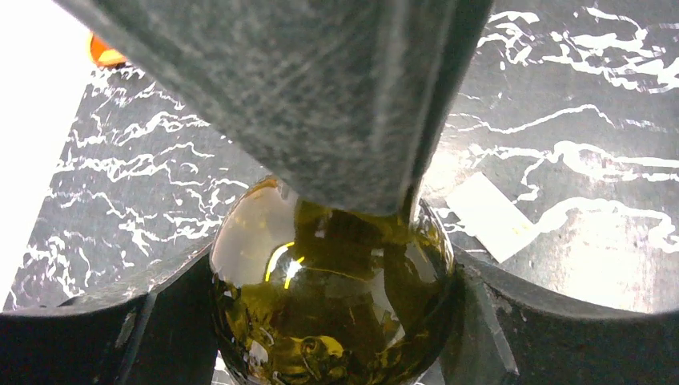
Tell me how far into the scene the wine bottle @ (332, 297) sits, measured from the camera.
Answer:
As far as I can tell, the wine bottle @ (332, 297) is 7.2 cm from the camera.
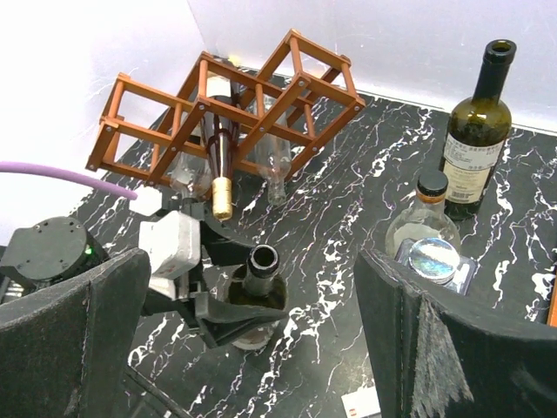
Tell me how far into the scene the spot at (176, 183) sits, measured from the camera.
Answer:
As far as I can tell, the spot at (176, 183) is 68.6 cm from the camera.
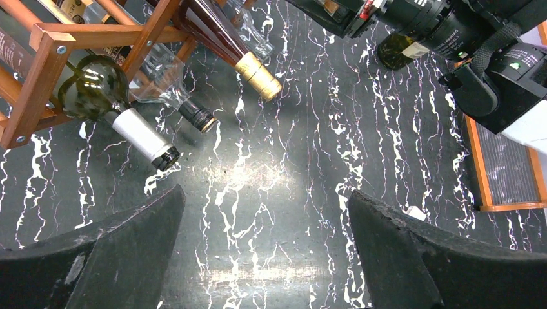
Tell me how far into the scene the dark cap @ (194, 116) sits, measured from the camera.
Answer:
As far as I can tell, the dark cap @ (194, 116) is 37.4 cm from the camera.
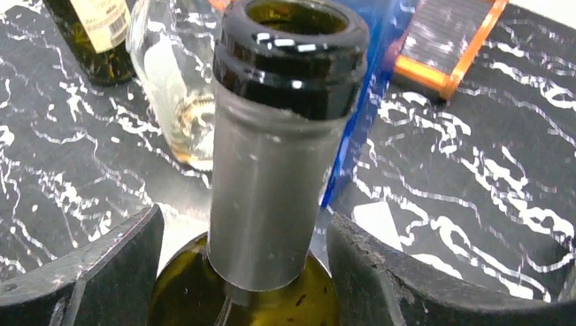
Tell me how far into the scene the green bottle @ (271, 181) sits, measured from the camera.
Answer:
As far as I can tell, the green bottle @ (271, 181) is 8.2 cm from the camera.
